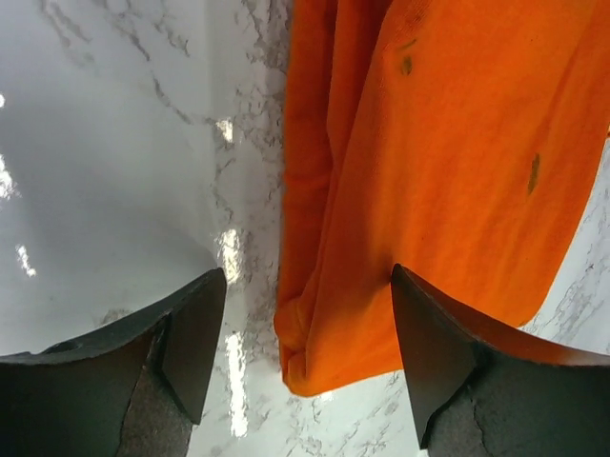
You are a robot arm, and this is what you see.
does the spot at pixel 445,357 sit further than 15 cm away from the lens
No.
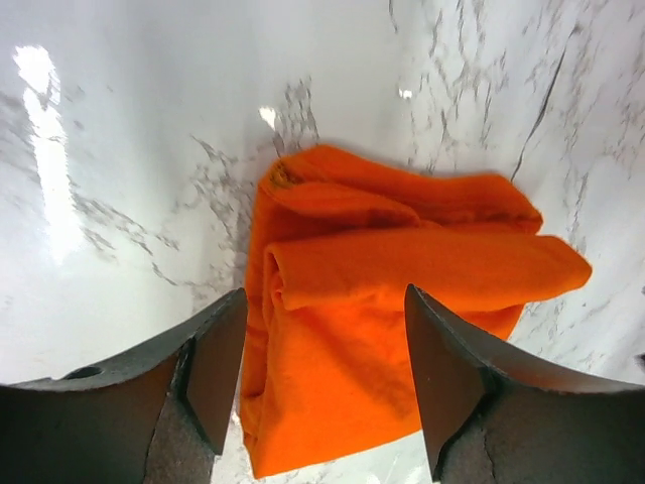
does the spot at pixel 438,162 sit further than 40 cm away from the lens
No.
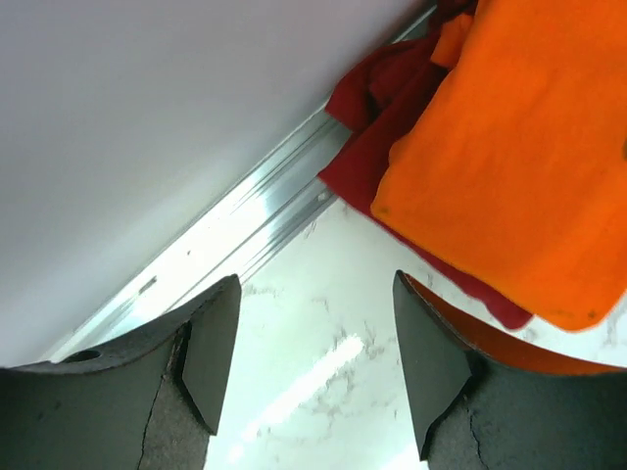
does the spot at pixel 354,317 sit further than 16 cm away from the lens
Yes.
